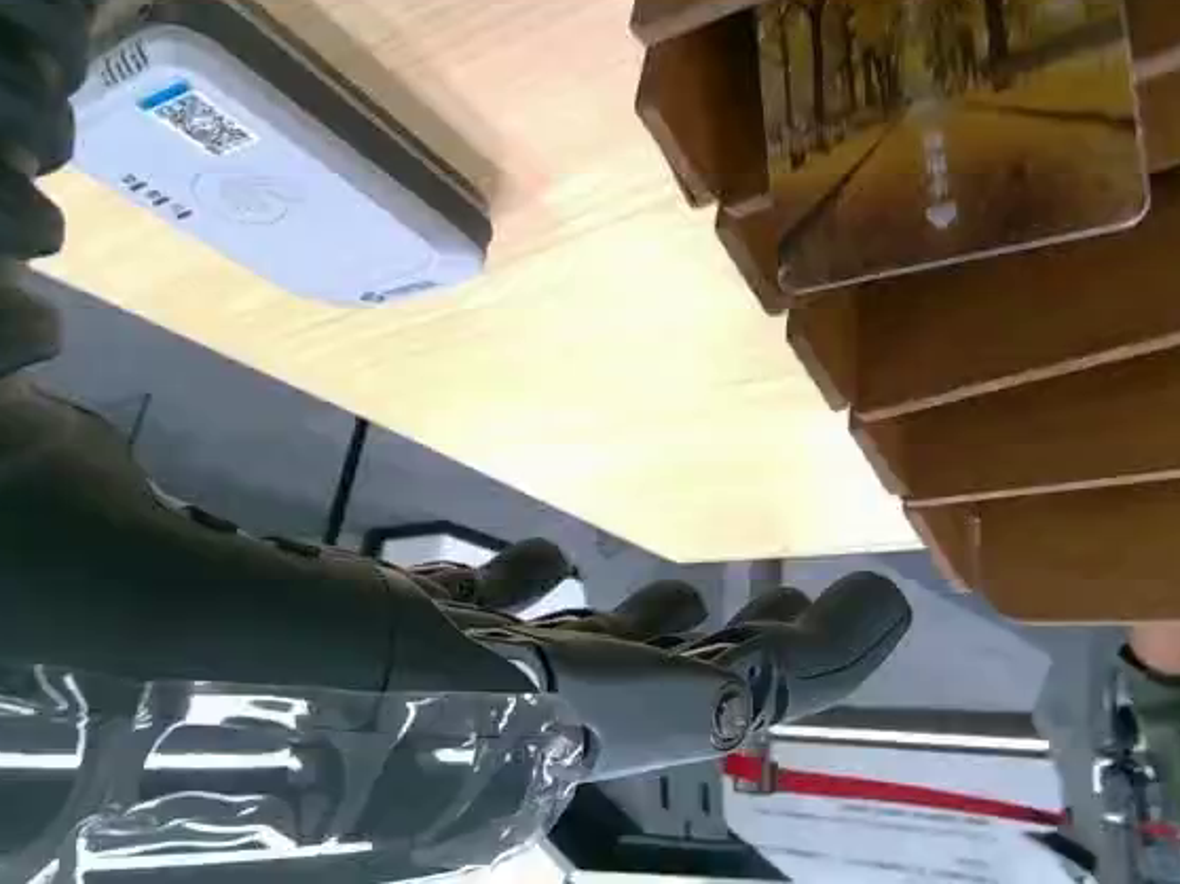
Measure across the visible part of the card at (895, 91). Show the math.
True size ≈ 5.4 cm
Opposite edges: (764, 117), (1127, 46)
Size in pixels = sqrt((1127 - 764)^2 + (117 - 46)^2) = 370 px
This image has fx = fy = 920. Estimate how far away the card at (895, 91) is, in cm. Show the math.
Distance = focal length * true size / size in pixels = 920 * 5.4 / 370 = 13.4 cm
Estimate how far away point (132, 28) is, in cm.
23.7
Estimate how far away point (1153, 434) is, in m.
0.175
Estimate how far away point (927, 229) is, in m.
0.136
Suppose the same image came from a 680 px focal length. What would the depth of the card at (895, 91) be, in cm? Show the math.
Distance = focal length * true size / size in pixels = 680 * 5.4 / 370 = 9.9 cm
